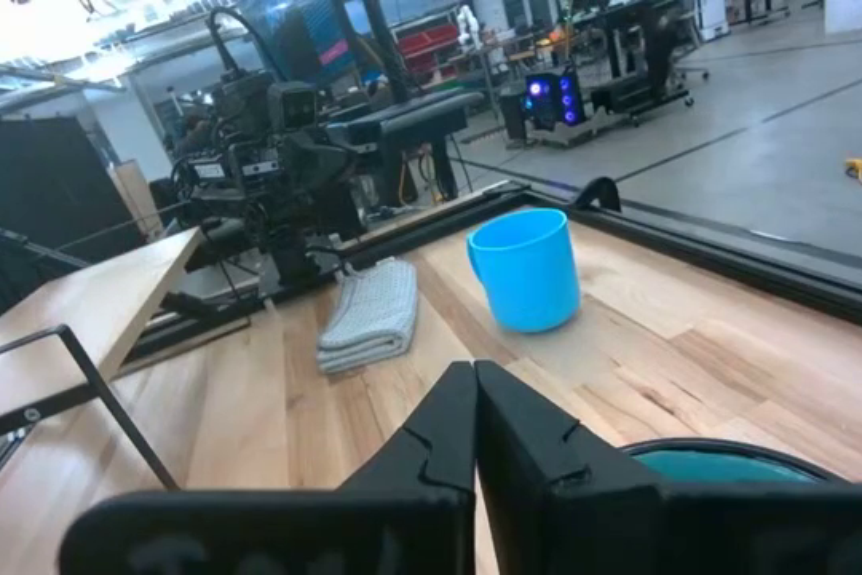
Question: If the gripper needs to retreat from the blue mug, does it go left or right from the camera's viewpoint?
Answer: Left.

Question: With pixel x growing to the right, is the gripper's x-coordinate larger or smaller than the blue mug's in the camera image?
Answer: Smaller.

